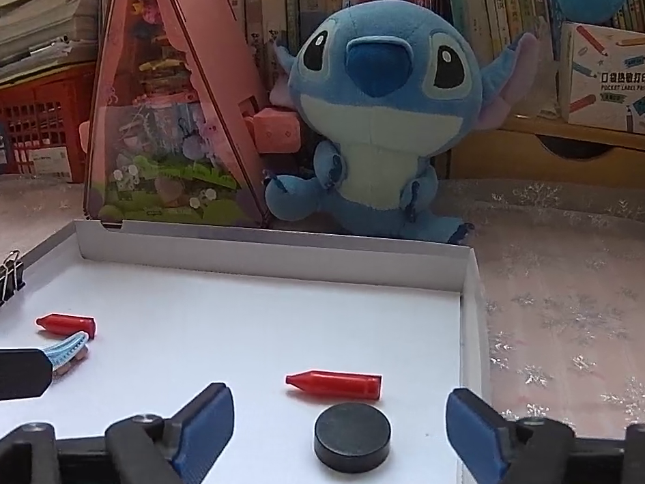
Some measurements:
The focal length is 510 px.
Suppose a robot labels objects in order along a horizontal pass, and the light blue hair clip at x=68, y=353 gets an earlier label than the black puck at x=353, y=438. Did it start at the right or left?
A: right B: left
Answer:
B
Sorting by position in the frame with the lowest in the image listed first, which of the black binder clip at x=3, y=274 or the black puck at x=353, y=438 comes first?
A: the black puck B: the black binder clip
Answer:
A
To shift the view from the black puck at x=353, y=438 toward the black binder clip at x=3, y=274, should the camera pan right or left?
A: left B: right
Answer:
A
